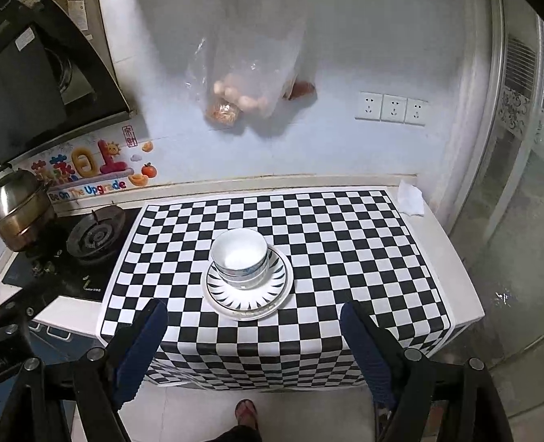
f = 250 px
Estimate depth: the bowls at pixel (241, 255).
492 millimeters
Can you tell how far point (60, 224) is from the camera?
780 millimeters
